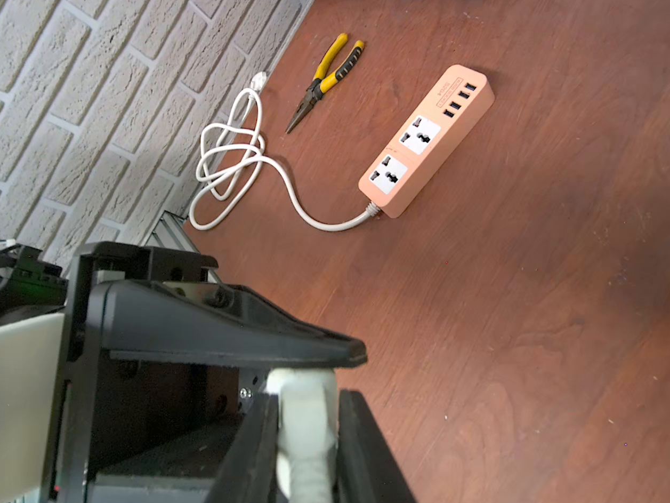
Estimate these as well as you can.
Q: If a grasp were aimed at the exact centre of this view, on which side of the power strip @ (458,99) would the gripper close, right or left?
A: Left.
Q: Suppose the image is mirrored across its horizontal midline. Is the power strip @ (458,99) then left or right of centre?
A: Right.
